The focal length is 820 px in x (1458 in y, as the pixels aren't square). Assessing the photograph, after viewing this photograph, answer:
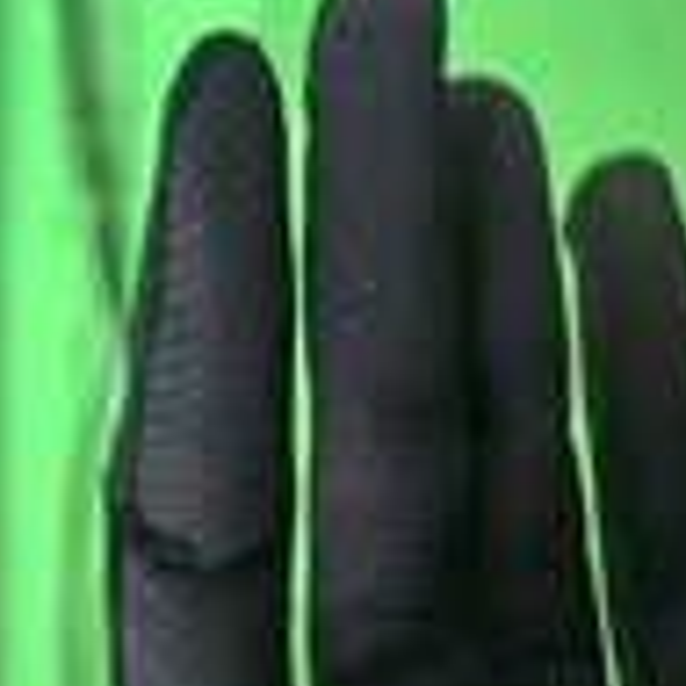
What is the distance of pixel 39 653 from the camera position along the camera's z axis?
4.371 feet

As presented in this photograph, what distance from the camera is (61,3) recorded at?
3.919 ft

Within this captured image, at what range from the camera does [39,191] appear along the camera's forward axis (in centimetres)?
123.3

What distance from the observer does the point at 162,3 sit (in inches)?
45.87
